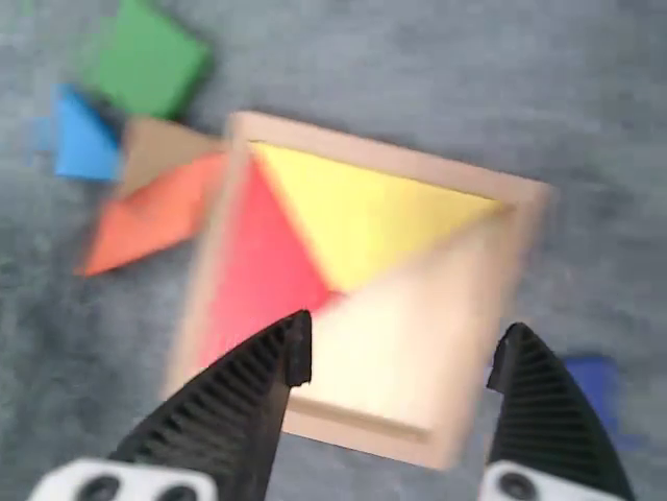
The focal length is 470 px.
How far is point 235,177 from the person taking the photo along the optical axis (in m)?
0.19

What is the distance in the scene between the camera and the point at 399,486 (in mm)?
212

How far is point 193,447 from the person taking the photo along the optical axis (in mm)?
81

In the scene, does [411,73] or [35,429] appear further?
[35,429]

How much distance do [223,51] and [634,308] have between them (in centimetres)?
20.2

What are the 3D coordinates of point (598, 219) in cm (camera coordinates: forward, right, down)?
(19.1, 10.8, -1.0)

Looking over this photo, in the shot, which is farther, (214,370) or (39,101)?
(39,101)

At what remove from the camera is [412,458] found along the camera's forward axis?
0.20m

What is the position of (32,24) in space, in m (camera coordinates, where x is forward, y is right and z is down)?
(0.217, -0.135, -0.101)

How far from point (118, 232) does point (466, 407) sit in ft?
0.55

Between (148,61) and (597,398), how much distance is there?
0.766 ft

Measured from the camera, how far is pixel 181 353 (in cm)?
20.6

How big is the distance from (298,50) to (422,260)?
10.2 cm

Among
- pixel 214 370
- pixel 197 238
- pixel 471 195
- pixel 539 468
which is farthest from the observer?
pixel 197 238

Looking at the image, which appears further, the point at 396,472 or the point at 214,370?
the point at 396,472

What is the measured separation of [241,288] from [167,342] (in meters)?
0.04

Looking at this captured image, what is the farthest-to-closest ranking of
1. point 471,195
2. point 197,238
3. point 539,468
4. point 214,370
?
point 197,238 > point 471,195 > point 214,370 > point 539,468

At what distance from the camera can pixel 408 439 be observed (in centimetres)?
19.8

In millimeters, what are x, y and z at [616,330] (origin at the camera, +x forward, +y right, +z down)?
(196, 119, 35)

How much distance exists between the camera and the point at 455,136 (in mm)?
190

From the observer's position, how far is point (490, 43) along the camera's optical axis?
0.605ft

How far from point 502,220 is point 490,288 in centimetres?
2.7

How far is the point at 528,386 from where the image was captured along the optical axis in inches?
3.86
